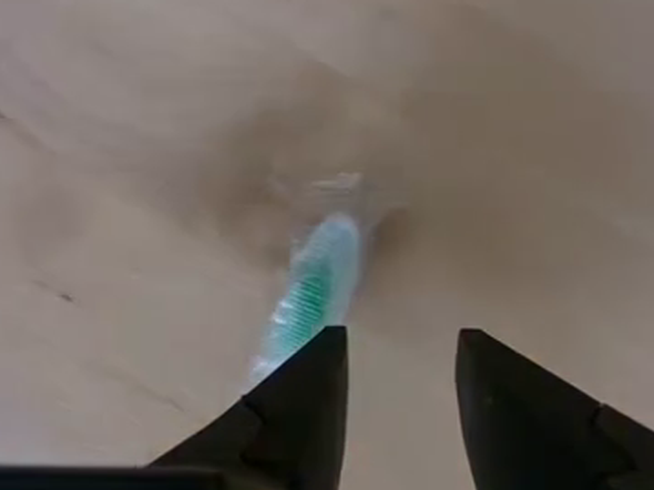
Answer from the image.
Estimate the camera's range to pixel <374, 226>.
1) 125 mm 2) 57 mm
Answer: 1)
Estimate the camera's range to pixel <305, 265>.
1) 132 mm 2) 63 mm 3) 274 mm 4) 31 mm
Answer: 1)
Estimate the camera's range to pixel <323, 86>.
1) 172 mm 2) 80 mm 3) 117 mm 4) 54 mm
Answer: 3)
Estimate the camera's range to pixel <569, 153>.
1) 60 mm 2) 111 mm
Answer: 2)
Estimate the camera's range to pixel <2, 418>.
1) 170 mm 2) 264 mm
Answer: 1)
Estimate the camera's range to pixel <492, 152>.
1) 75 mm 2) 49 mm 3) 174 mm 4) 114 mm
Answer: 4)
